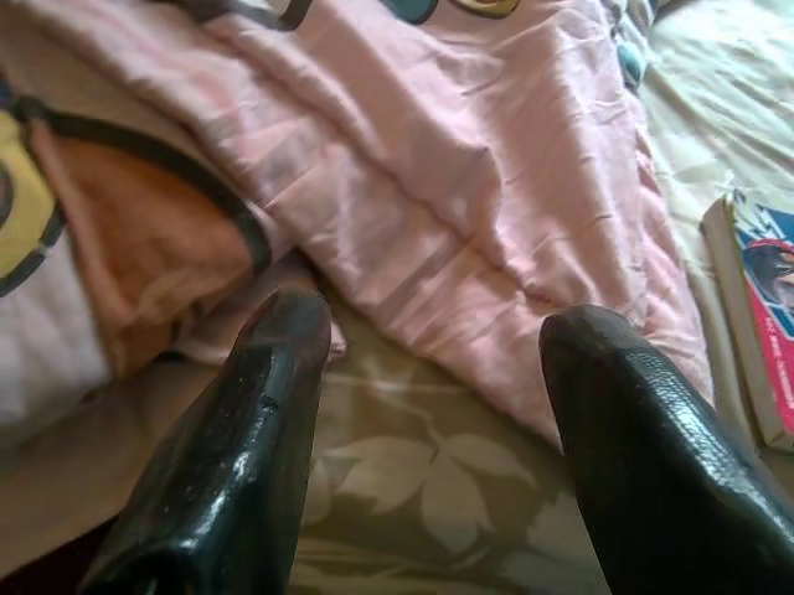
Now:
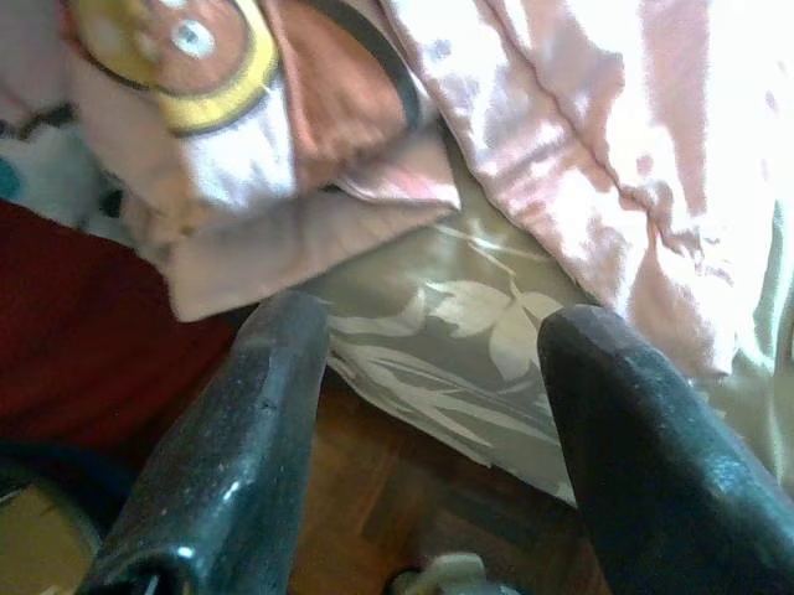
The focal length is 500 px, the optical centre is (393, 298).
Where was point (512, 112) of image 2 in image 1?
[384, 228]
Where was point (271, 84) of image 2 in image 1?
[52, 245]
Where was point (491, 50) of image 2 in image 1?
[342, 165]
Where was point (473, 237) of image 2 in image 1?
[370, 380]
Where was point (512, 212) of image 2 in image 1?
[410, 342]
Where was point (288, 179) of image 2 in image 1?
[93, 359]
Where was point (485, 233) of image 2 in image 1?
[385, 373]
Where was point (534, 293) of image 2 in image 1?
[460, 435]
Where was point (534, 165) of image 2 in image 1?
[423, 283]
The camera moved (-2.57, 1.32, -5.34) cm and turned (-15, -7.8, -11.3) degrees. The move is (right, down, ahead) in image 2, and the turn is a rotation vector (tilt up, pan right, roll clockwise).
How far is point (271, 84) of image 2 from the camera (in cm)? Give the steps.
Match in image 1: (52, 245)
Lens distortion: small
With the camera's turn undone = (52, 245) rotated by (15, 7.8, 11.3) degrees = (151, 55)
Shift in x = 151 − 271 = -120 px
Pixels from centre = 151 − 393 = -242 px
Depth = (focal length × move right − pixels from centre × move ahead) ÷ shift = (500 × (-2.57) − (-242) × (-5.34)) ÷ (-120) = (-1285 − 1292.28) ÷ (-120) = -2577.28 ÷ (-120) = 21.5 cm
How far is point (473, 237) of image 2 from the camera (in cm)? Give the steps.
Match in image 1: (370, 380)
Lens distortion: small
With the camera's turn undone = (370, 380) rotated by (15, 7.8, 11.3) degrees = (435, 250)
Shift in x = 435 − 473 = -38 px
Pixels from centre = 435 − 393 = 42 px
Depth = (focal length × move right − pixels from centre × move ahead) ÷ shift = (500 × (-2.57) − 42 × (-5.34)) ÷ (-38) = (-1285 − (-224.28)) ÷ (-38) = -1060.72 ÷ (-38) = 27.9 cm
